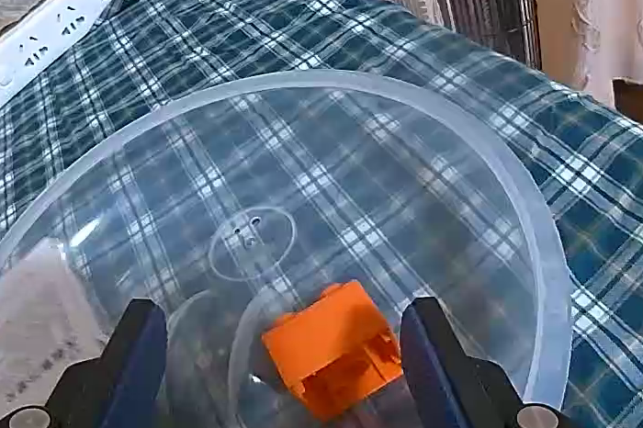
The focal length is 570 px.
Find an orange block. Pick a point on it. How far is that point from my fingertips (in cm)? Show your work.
Where the fingertips would meet: pixel (292, 321), depth ≈ 12.9 cm
Orange block: pixel (332, 353), depth ≈ 14.2 cm
Ahead = object depth - fingertip depth = 14.2 - 12.9 = 1.3 cm
Right of the fingertips ≈ 1.0 cm
Down from the fingertips ≈ 1.2 cm
Straight-line distance = √(ahead² + right² + down²) = √(1.3² + 1.0² + 1.2²) = 2.0 cm
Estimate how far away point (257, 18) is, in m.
0.35
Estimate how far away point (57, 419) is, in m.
0.08
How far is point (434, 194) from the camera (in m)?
0.21
